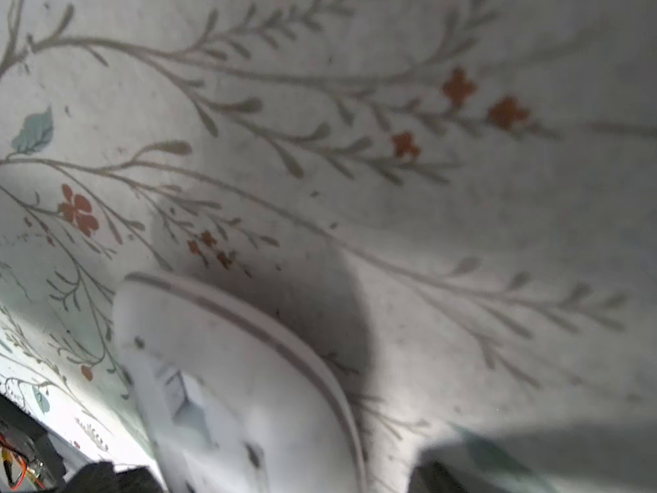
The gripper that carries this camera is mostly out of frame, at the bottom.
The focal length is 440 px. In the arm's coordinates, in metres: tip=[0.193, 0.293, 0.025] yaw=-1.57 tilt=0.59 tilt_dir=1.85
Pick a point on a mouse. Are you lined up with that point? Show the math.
Mouse: at (269, 449)
Spot straight below the gripper: (269, 486)
Offset right in the image ≈ 0.001 m
Offset up in the image ≈ 0.017 m
Image right, in the arm's axes = (cos(yaw), sin(yaw)) = (cos(-1.57), sin(-1.57)) = (0.001, -1.000)
Image up, in the arm's axes = (-sin(yaw), cos(yaw)) = (1.000, 0.001)
Move = offset right · image right + offset up · image up = 0.001 · (0.001, -1.000) + 0.017 · (1.000, 0.001) = (0.017, -0.001) m
New position = tip + move = (0.193, 0.293) + (0.017, -0.001) = (0.210, 0.292) m
Length of the move = √(0.017² + (-0.001)²) = 0.017 m
Lined up (within 0.02 m)? 0.017 < 0.02, so yes
